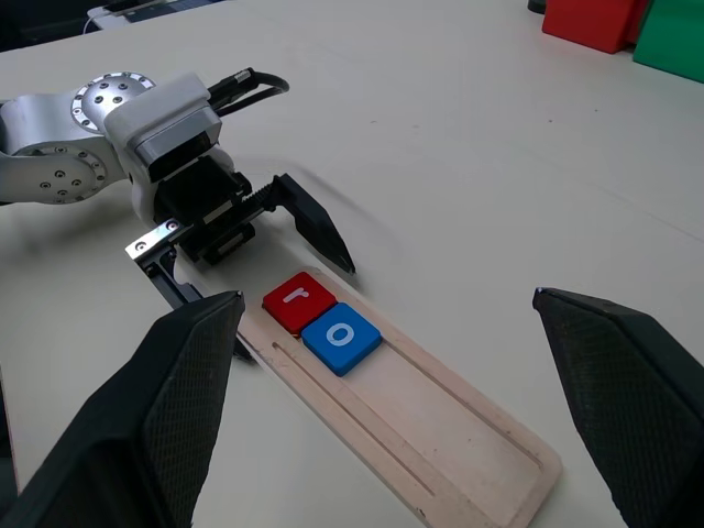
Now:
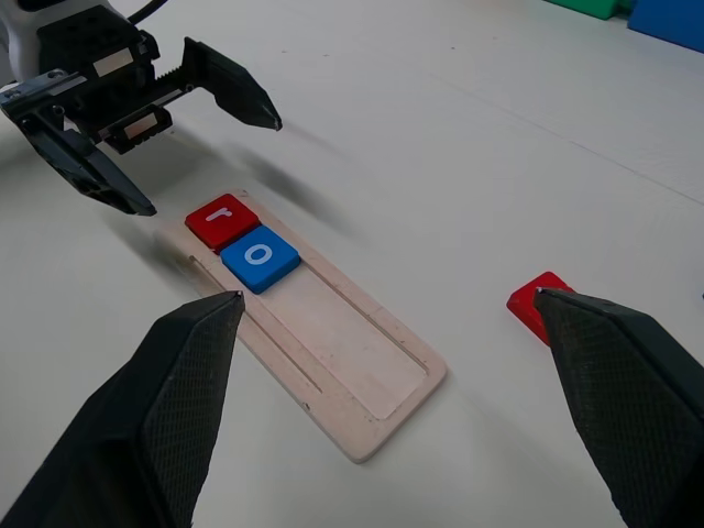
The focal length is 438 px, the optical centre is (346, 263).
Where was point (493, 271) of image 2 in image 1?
hidden
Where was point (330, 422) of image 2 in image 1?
out of view
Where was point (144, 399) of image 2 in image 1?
on the gripper
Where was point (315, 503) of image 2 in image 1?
out of view
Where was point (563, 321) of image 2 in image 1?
on the gripper
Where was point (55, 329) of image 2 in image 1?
hidden
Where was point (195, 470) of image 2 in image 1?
on the gripper
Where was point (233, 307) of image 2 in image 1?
on the gripper
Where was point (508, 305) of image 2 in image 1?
hidden
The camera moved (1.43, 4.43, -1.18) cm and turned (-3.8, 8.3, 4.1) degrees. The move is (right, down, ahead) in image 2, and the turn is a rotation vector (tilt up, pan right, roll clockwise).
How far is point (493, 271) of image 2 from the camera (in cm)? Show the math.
In image 1: hidden, so can't triangulate
Depth by eye ≈ 24.0 cm
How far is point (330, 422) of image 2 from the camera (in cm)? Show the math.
In image 1: out of view, so can't triangulate
Depth by eye ≈ 18.1 cm
